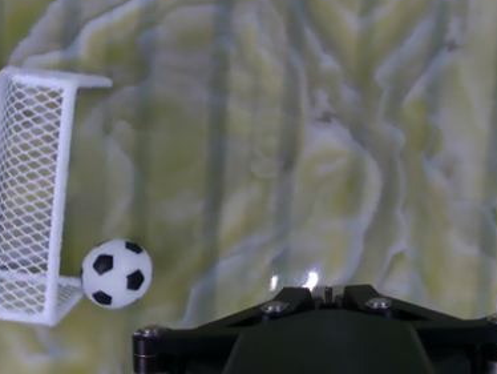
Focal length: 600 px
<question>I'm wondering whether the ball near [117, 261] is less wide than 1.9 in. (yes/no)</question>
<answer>Yes.</answer>
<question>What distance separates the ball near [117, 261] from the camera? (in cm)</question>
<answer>30.5 cm.</answer>
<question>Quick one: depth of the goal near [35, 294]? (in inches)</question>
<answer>11.3 in.</answer>
